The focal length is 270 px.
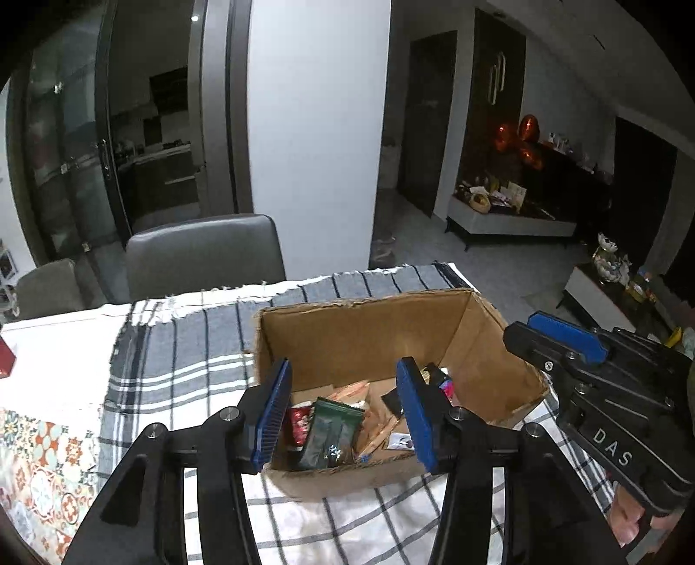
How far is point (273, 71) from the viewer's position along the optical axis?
758 mm

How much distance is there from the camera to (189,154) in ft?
7.476

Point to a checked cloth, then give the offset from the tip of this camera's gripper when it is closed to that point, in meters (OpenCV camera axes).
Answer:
[183, 348], offset (-0.259, 0.050, 0.237)

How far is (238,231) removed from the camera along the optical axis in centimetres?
50.4

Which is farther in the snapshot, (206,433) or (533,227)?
(533,227)

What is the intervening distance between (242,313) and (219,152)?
0.997m

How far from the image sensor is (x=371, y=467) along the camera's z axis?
0.136 meters

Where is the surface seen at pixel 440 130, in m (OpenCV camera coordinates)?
(0.954, -1.635, 2.161)

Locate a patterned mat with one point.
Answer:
(39, 461)

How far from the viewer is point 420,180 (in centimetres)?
273.6

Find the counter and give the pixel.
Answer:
[52, 343]

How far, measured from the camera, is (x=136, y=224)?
227.1cm

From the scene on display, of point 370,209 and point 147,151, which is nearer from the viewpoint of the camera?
point 370,209

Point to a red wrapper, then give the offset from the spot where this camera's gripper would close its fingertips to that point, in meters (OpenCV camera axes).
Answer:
(300, 424), offset (-0.048, 0.107, 0.136)

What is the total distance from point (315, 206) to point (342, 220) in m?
0.161

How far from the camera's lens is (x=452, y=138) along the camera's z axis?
201.7 cm

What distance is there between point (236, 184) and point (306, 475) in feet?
3.869

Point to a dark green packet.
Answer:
(332,435)

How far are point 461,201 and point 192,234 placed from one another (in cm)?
219.7

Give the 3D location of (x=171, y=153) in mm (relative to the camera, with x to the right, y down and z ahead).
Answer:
(-1897, -1559, 2176)

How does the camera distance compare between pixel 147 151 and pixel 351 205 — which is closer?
pixel 351 205

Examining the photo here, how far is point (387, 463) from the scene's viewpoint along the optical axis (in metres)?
0.140

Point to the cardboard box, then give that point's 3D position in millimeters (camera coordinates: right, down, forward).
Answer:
(365, 330), at (22, 36, 272)
